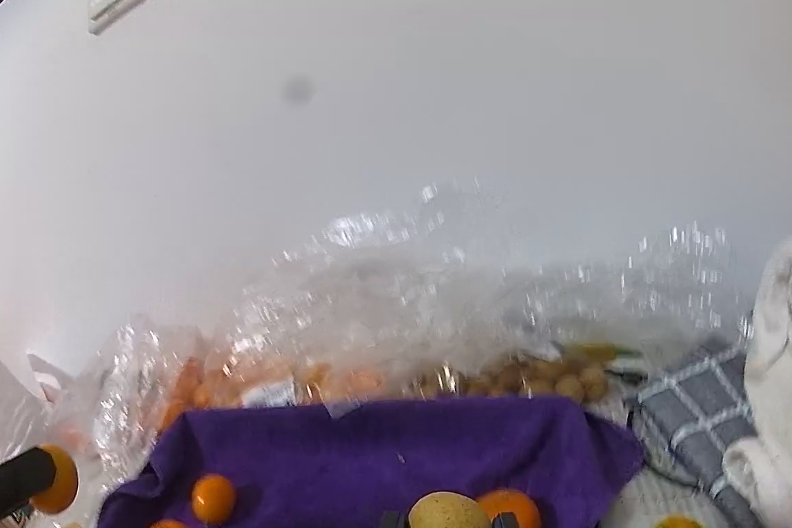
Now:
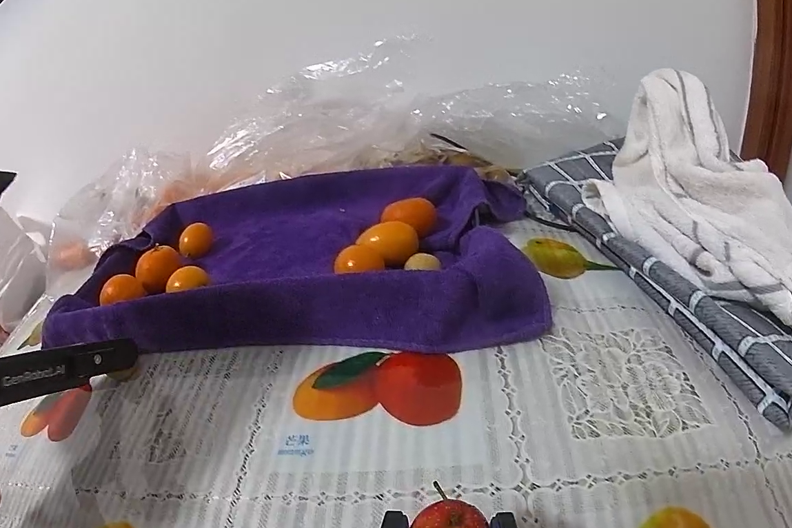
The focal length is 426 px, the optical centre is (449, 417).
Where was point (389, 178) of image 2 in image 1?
[461, 414]
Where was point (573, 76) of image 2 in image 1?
[689, 236]
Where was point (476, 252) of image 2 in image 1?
out of view
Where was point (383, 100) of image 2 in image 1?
[441, 276]
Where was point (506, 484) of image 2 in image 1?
out of view
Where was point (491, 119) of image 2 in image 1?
[596, 324]
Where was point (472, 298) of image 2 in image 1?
out of view
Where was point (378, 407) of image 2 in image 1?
out of view
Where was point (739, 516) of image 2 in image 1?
out of view
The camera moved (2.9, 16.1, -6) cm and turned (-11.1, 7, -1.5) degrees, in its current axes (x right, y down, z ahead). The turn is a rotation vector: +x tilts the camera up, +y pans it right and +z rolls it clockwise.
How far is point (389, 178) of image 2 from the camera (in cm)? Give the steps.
Match in image 1: (461, 414)
Lens distortion: too large to triangulate
Depth ≈ 33.9 cm
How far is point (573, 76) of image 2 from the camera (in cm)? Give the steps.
Match in image 1: (689, 236)
Lens distortion: too large to triangulate
Depth ≈ 31.1 cm
